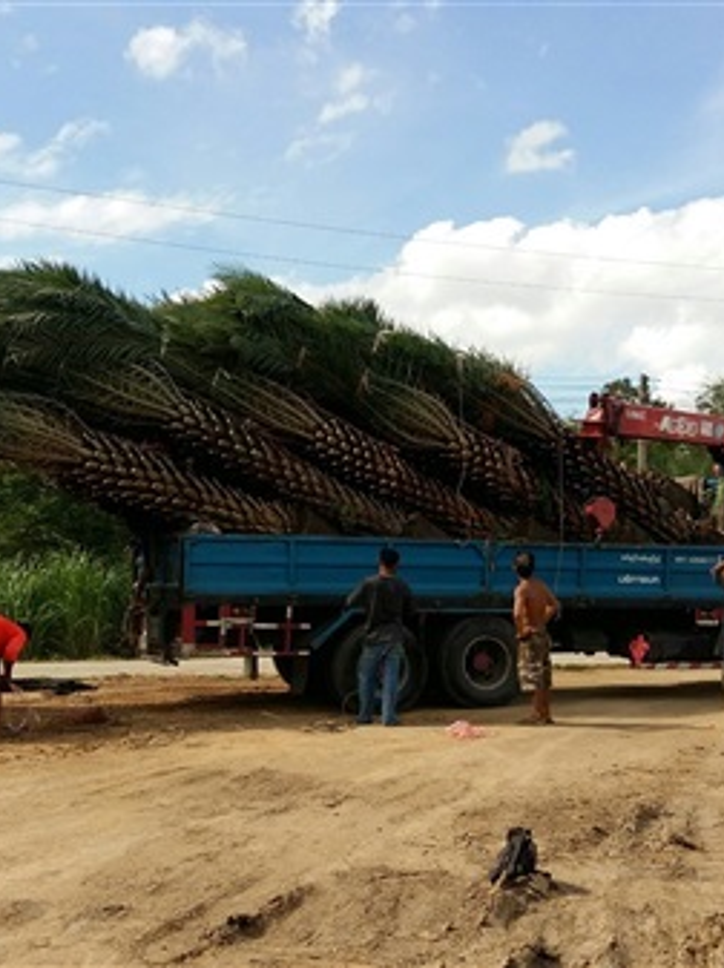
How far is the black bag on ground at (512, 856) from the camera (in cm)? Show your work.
Edges: (524, 826), (499, 887)
Real size ≈ 28.3 cm
Apparent size = sqrt((524 - 499)^2 + (887 - 826)^2) = 66 px
Focal length ≈ 1390 px
Depth = focal length * real size / apparent size = 1390 * 28.3 / 66 = 596.0 cm
